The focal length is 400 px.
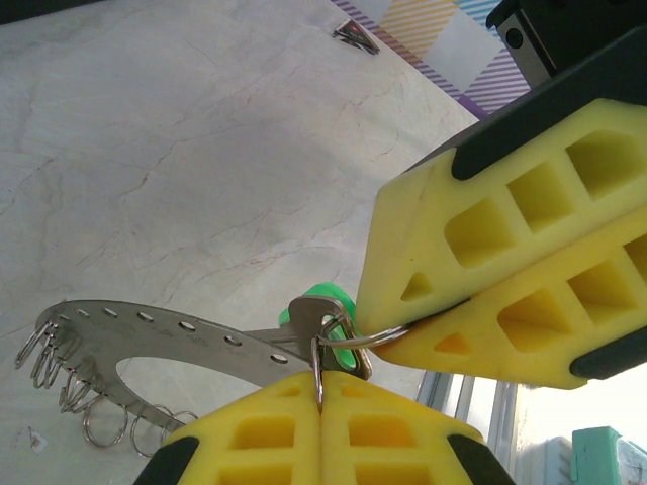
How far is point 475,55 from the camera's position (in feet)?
1.96

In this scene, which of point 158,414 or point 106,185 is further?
point 106,185

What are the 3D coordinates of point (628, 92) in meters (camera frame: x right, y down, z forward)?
(0.050, -0.024, 0.063)

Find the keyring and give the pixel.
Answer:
(152,340)

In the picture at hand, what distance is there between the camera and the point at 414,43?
0.62 meters

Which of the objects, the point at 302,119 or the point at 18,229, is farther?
the point at 302,119

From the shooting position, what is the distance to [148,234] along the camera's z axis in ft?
0.80

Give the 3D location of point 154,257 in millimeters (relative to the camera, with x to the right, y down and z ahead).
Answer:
(-98, 8, 238)

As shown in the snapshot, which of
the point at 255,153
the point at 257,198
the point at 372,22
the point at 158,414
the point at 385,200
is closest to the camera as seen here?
the point at 385,200

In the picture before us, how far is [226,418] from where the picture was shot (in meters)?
0.07

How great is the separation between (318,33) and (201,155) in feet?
0.95

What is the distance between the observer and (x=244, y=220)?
0.931 feet

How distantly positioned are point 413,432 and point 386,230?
0.04 m

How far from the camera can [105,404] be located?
18.7cm

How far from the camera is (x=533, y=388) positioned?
1.051 ft

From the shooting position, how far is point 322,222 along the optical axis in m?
0.32

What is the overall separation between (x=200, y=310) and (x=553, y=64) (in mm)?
204

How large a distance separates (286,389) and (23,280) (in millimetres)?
186

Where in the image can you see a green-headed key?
[326,288]
